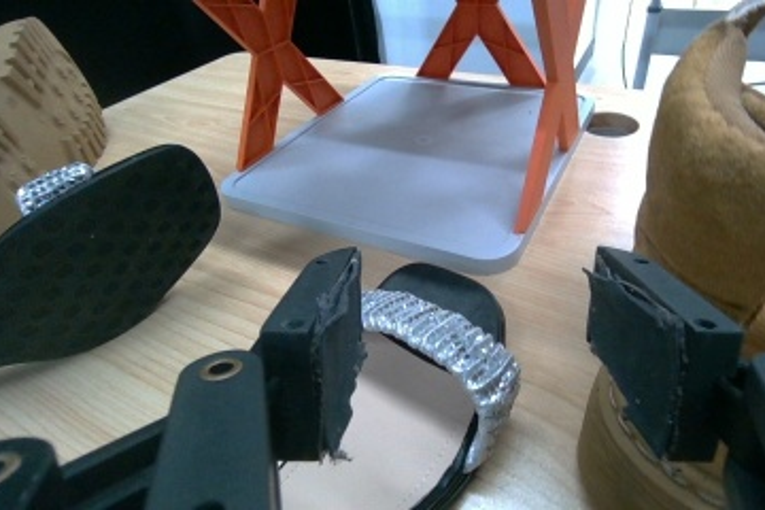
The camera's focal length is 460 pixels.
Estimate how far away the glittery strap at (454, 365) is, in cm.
19.7
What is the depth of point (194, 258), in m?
0.276
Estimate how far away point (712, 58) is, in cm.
12.6
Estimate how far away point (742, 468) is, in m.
0.065
